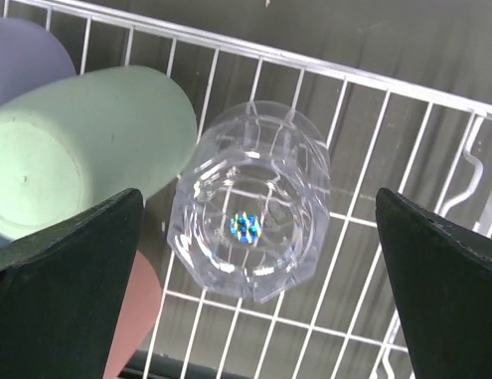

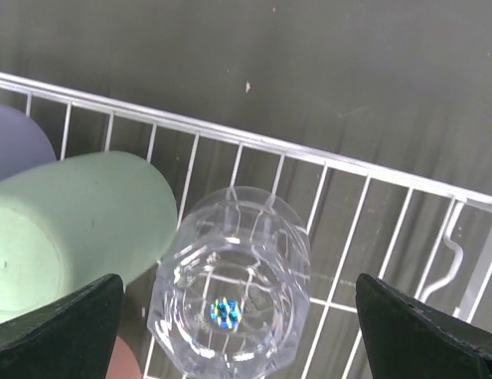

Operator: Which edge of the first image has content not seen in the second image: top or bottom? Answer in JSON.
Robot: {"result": "bottom"}
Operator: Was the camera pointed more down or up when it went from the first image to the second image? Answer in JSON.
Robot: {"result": "up"}
